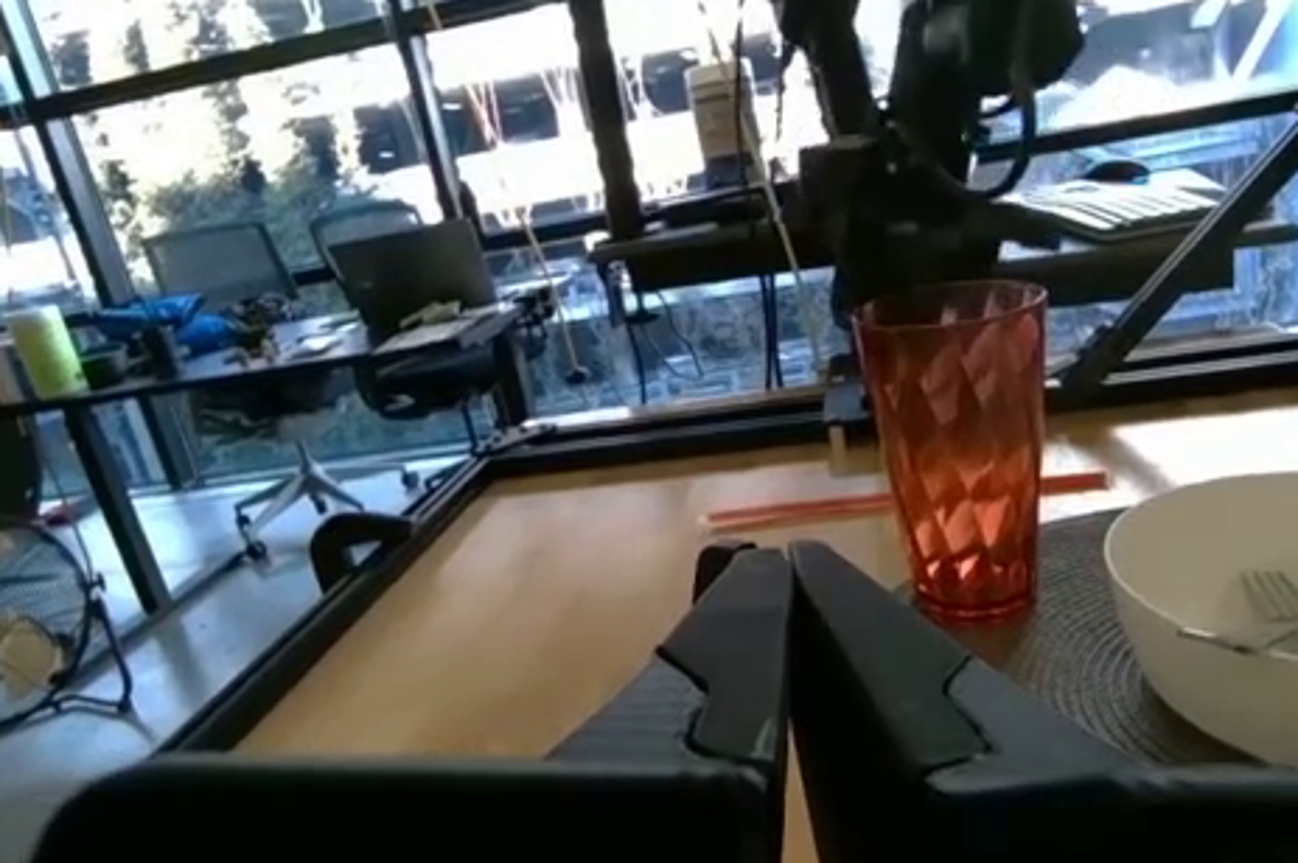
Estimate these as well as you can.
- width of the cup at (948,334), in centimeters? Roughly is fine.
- Approximately 8 cm
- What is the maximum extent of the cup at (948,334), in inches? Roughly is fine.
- Approximately 7 in
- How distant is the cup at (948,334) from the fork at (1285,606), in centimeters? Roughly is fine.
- Approximately 20 cm
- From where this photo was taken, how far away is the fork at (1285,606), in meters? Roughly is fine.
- Approximately 0.41 m
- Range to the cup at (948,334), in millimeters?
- Approximately 408 mm
